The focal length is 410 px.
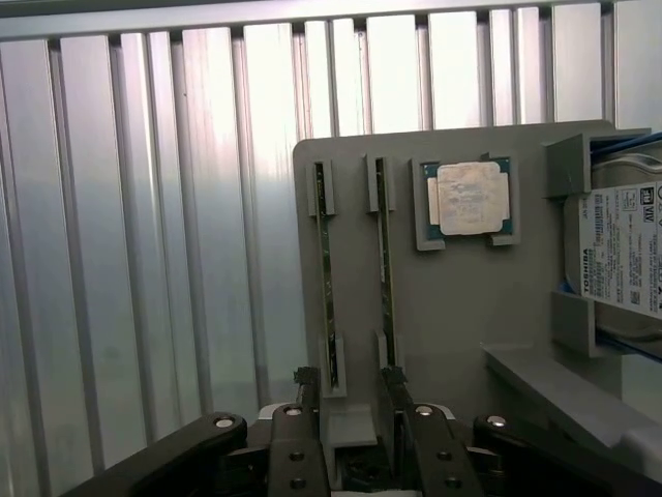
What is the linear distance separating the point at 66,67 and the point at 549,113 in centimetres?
31.7

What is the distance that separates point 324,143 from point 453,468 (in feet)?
0.703

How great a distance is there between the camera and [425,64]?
0.864 feet

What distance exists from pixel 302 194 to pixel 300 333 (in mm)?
92

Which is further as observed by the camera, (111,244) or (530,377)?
(111,244)

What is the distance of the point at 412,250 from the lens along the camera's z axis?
26.2 cm

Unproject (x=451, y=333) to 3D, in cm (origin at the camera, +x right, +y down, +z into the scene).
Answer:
(7.9, 5.2, 26.5)

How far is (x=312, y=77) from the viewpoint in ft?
0.863

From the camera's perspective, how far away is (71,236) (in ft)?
0.887

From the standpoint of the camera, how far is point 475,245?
0.857ft

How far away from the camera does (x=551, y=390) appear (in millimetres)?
199

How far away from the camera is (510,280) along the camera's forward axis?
263 mm

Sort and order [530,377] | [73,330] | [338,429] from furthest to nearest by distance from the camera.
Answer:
[73,330] > [338,429] > [530,377]

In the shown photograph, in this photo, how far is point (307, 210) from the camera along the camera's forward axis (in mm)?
263

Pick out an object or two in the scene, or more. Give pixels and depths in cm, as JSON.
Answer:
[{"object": "hard drive", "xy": [621, 249], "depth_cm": 20.4}, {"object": "square silver processor", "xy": [469, 198], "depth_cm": 24.7}]

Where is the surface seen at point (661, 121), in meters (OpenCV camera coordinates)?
(0.217, -0.086, 0.264)

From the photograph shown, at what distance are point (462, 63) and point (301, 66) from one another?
0.105 meters

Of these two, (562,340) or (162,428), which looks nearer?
(562,340)
